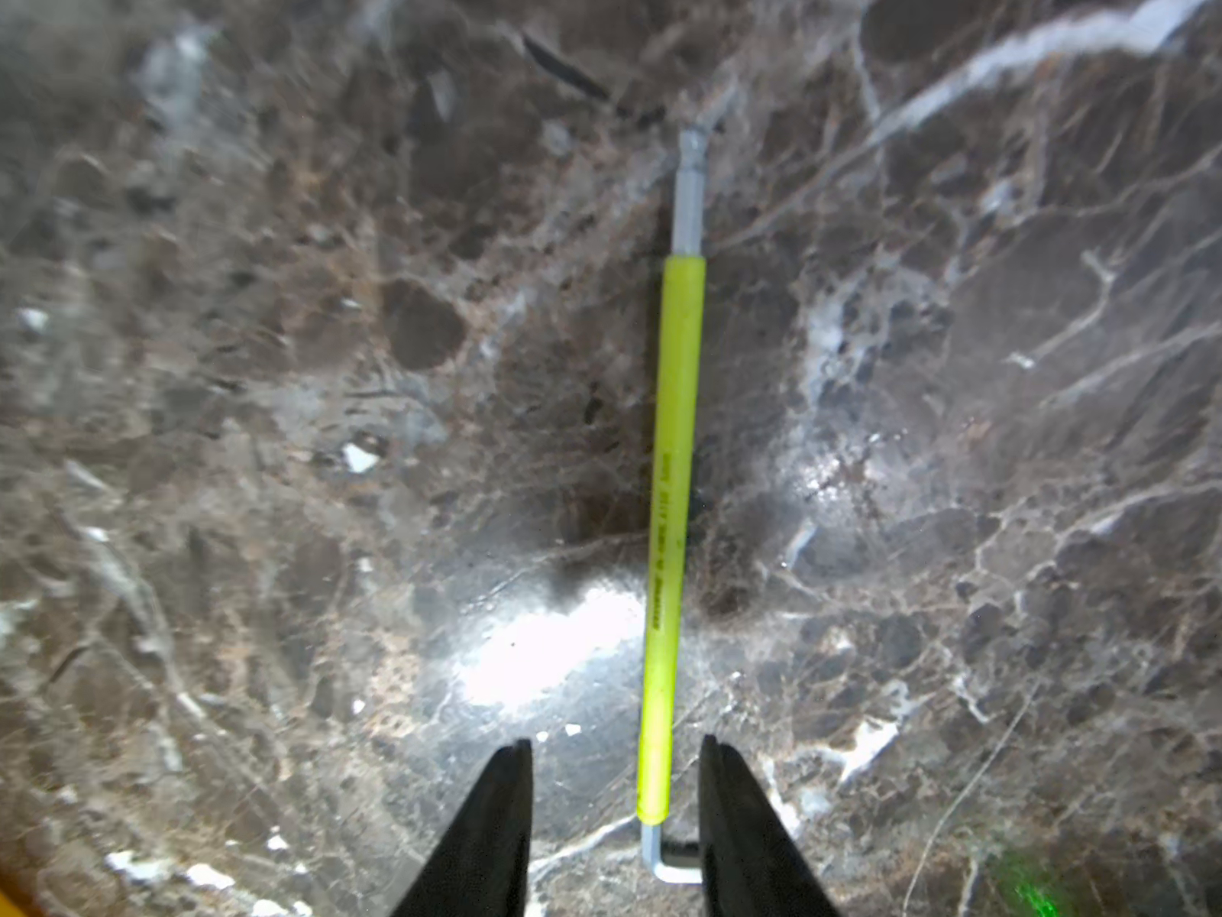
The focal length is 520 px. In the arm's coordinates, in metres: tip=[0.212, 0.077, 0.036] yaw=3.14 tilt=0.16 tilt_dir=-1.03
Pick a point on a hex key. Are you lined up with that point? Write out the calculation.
Hex key: pixel (668, 507)
Going straight down, the gripper lands at: (620, 659)
Gap right in the picture ~ 0.009 m
Gap up in the picture ~ 0.038 m
Picture right, in the arm's axes = (cos(yaw), sin(yaw)) = (cos(3.14), sin(3.14)) = (-1.000, 0.002)
Picture up, in the arm's axes = (-sin(yaw), cos(yaw)) = (-0.002, -1.000)
Move = gap right * picture right + gap up * picture up = 0.009 * (-1.000, 0.002) + 0.038 * (-0.002, -1.000) = (-0.009, -0.038) m
New position = tip + move = (0.212, 0.077) + (-0.009, -0.038) = (0.203, 0.039) m
Length of the move = sqrt((-0.009)**2 + (-0.038)**2) = 0.039 m
Lined up (within 0.02 m)? 0.039 >= 0.02, so no
